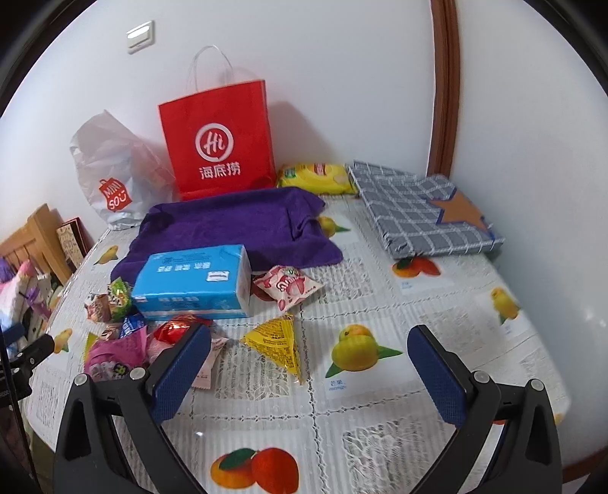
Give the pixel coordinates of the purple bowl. This photo doesn't show any purple bowl.
Find the distance between the tabletop @ 380,410 and the camera. I need it in cm. roughly 18.0 centimeters
Where in the image do you see the purple towel, and how far from the camera (in cm)? 236,228, 42.5 centimeters
Which is closer to where the photo was taken from, the blue tissue box or pixel 268,379? pixel 268,379
